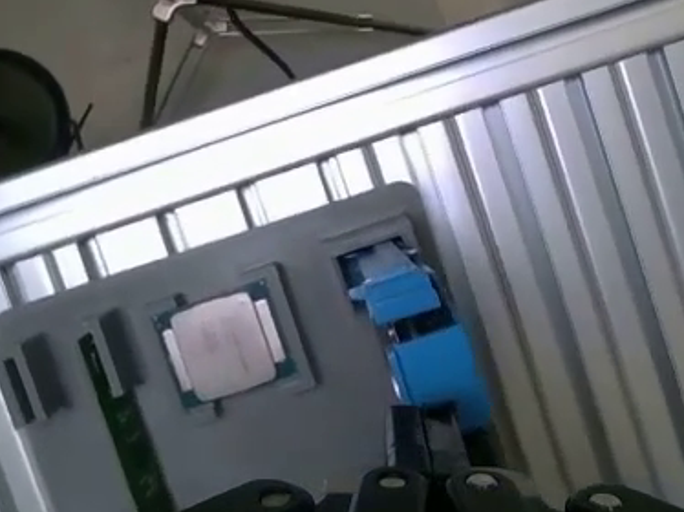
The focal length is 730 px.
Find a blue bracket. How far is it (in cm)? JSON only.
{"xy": [434, 364], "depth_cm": 18.0}
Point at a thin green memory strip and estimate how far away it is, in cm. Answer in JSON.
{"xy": [121, 410], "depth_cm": 32.0}
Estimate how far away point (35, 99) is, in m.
1.08
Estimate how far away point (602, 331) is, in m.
0.34
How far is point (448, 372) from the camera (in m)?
0.18
